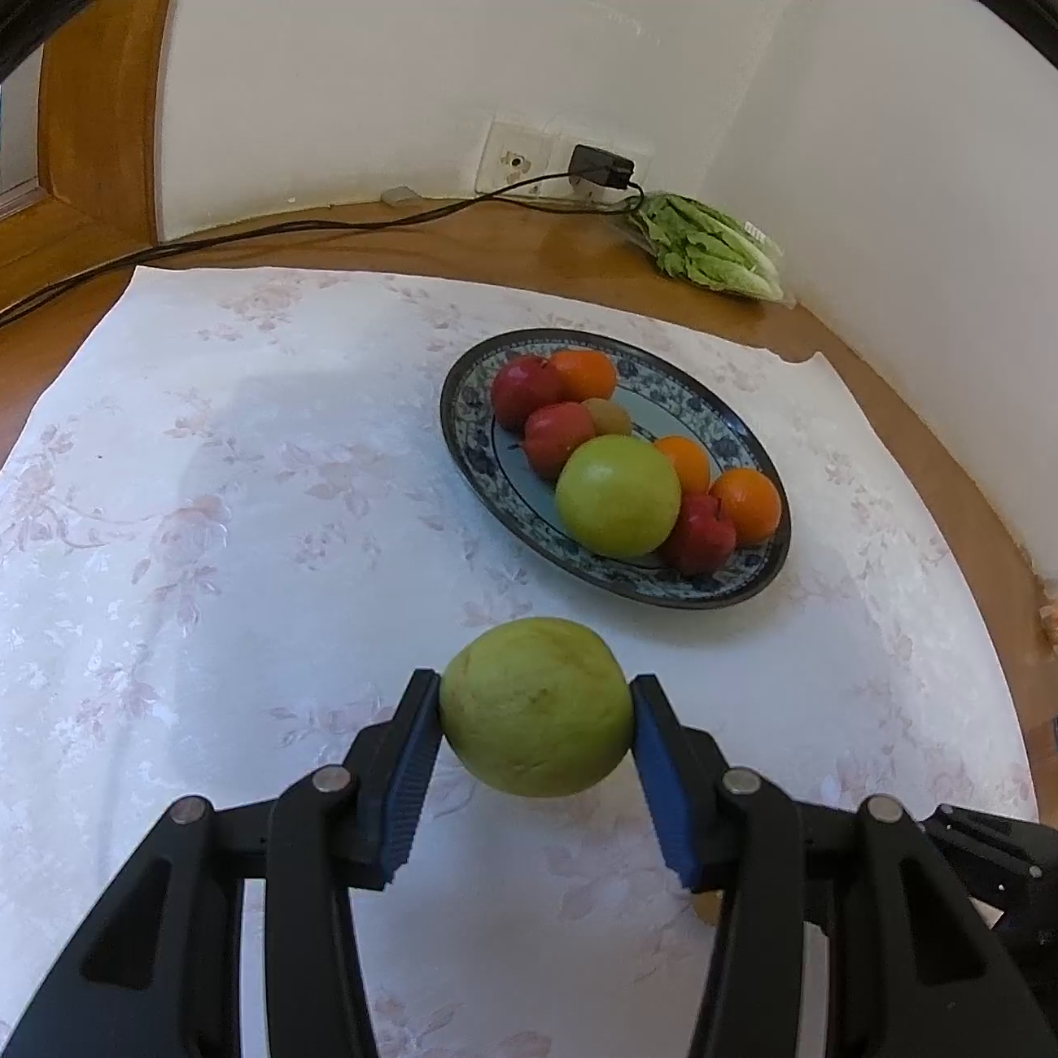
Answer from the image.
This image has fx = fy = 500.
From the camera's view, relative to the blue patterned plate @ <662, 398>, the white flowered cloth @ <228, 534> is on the left.
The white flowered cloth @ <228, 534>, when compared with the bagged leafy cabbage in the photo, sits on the left.
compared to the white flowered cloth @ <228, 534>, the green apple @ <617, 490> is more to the right in this shot.
